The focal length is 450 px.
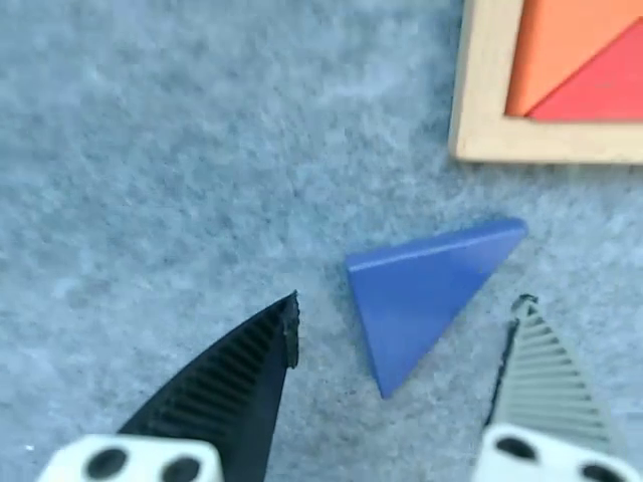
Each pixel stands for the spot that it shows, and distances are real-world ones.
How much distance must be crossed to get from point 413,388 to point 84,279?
0.352 ft

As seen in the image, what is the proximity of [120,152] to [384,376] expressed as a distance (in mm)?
101

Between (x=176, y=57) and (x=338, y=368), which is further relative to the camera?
(x=338, y=368)

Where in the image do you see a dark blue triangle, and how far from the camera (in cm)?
[427,291], 13.1 cm

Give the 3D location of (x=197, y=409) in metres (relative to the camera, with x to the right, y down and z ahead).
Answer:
(-0.024, 0.033, 0.088)

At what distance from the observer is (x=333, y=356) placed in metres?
0.144

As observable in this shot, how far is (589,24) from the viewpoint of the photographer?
10.0 cm

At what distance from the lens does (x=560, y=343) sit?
0.102 m

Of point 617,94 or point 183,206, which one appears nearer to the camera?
point 617,94

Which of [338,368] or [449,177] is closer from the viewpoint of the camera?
[449,177]

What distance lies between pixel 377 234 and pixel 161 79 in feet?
0.226

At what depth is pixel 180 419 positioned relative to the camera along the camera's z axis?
8.5cm

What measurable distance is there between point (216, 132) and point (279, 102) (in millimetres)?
18

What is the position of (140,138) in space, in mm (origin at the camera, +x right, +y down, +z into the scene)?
(-48, -26, 119)

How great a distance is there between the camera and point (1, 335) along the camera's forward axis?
145mm

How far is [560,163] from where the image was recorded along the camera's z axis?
0.368 feet

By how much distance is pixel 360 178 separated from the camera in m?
0.121

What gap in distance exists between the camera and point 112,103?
0.116m
